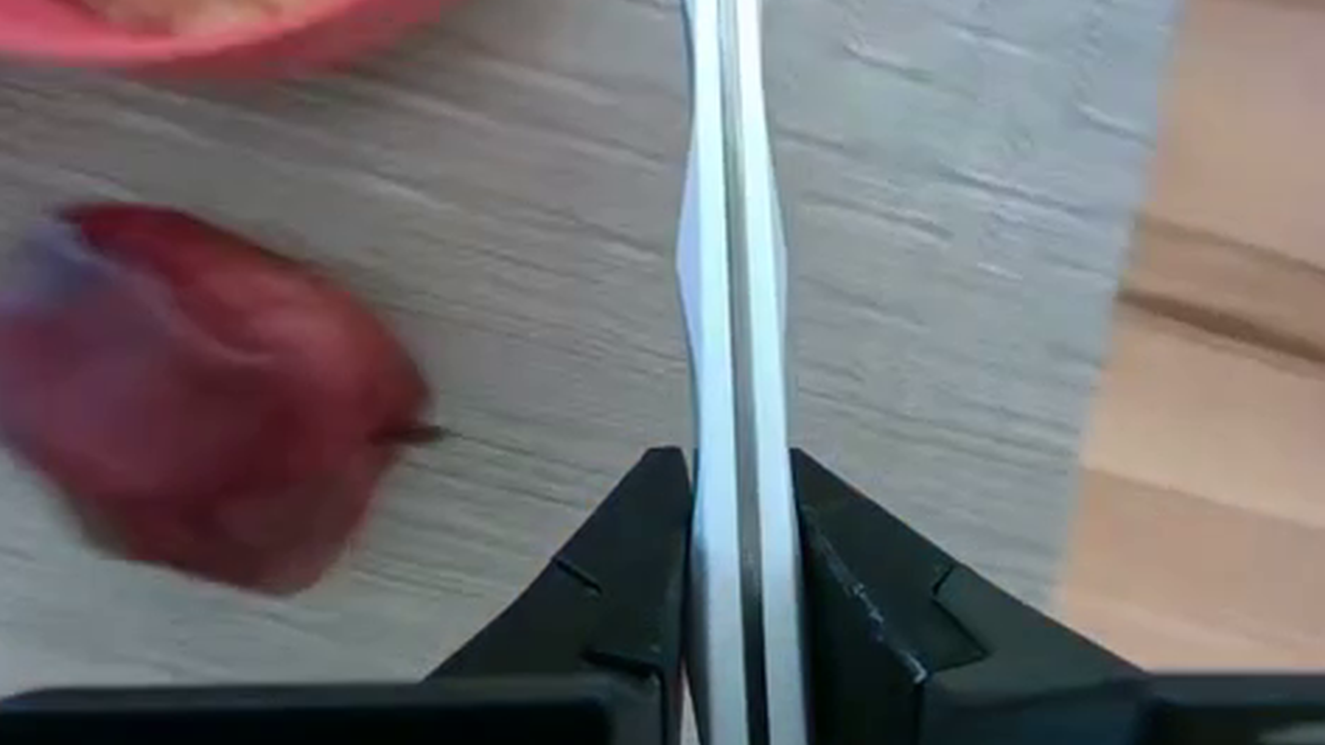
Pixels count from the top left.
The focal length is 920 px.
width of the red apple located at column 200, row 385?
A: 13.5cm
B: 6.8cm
B
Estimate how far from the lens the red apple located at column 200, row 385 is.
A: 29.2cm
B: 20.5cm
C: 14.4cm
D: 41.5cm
C
